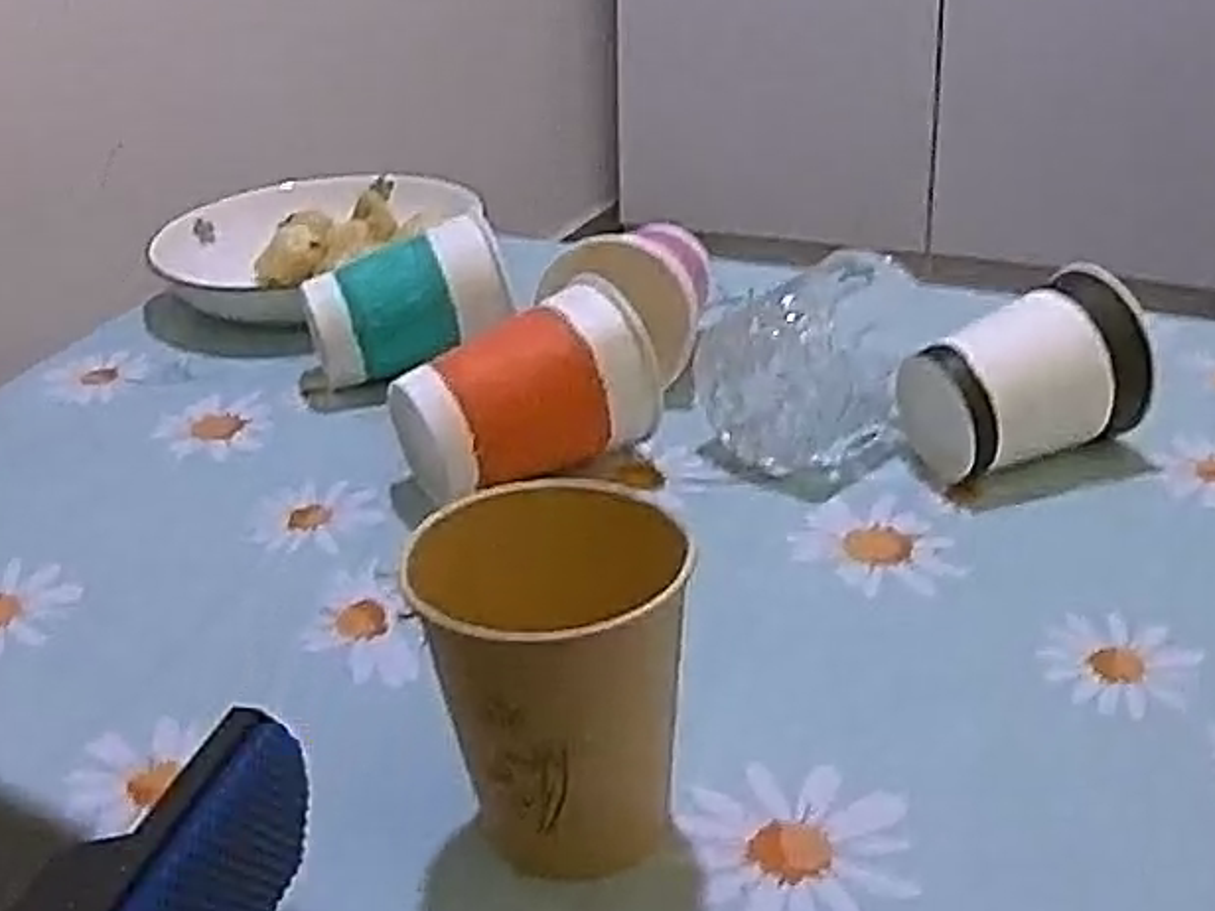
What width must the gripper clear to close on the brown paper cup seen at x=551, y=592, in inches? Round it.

The brown paper cup seen at x=551, y=592 measures 2 in across.

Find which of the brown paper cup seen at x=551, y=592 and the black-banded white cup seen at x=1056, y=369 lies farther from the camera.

Comparing the brown paper cup seen at x=551, y=592 with the black-banded white cup seen at x=1056, y=369, the object at greater depth is the black-banded white cup.

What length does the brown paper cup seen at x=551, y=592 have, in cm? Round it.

The length of the brown paper cup seen at x=551, y=592 is about 10 cm.

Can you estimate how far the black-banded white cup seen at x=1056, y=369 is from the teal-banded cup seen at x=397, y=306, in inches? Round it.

The teal-banded cup seen at x=397, y=306 and the black-banded white cup seen at x=1056, y=369 sit about 11 in from each other.

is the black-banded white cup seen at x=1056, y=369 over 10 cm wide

Nope.

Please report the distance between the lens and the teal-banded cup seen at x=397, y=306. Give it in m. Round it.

From the lens, the teal-banded cup seen at x=397, y=306 is about 0.53 m away.

